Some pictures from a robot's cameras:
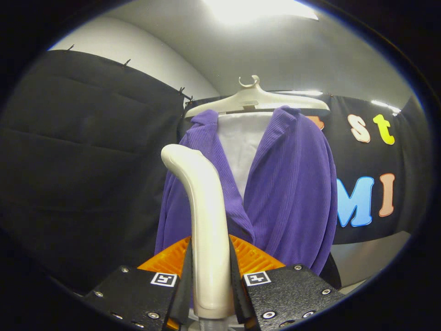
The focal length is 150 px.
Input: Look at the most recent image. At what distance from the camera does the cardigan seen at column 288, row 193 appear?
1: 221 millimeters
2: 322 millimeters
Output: 1
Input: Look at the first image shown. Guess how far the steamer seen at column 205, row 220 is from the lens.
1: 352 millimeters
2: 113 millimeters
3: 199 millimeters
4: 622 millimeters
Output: 2
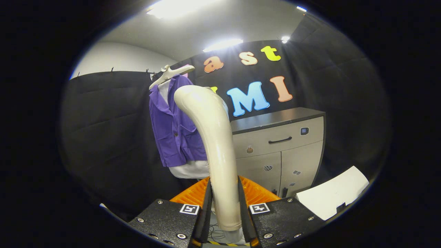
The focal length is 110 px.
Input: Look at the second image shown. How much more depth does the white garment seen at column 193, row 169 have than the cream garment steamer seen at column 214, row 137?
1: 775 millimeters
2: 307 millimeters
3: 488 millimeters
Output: 3
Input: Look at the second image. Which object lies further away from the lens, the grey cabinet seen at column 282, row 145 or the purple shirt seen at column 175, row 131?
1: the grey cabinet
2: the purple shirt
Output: 2
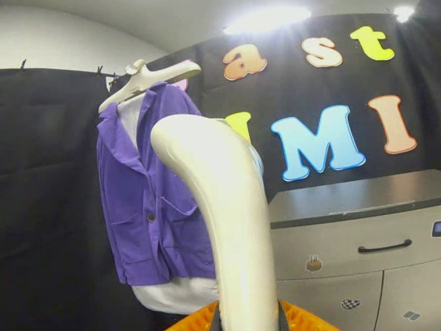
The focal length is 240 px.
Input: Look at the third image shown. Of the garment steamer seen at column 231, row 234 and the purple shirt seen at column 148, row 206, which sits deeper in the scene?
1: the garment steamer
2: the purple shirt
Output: 2
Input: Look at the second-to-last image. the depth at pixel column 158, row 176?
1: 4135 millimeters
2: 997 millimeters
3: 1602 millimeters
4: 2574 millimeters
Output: 2
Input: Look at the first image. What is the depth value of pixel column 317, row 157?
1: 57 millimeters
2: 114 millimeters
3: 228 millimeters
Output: 3
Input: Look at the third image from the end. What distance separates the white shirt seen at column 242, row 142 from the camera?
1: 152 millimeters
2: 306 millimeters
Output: 2
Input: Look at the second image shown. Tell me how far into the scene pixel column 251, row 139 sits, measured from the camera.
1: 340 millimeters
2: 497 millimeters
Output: 2
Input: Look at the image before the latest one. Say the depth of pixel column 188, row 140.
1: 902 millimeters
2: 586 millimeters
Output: 2
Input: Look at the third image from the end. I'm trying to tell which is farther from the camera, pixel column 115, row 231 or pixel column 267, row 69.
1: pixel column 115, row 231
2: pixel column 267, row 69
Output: 2
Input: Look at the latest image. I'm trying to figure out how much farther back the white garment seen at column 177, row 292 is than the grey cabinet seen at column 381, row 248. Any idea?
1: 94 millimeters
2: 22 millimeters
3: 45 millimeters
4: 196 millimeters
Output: 4
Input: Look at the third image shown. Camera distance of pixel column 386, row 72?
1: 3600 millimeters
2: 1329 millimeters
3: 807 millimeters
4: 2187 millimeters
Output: 3
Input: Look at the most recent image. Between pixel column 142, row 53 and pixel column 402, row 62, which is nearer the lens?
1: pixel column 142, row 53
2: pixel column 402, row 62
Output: 2
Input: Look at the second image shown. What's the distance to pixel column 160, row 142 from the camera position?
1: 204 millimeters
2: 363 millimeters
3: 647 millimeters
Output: 3
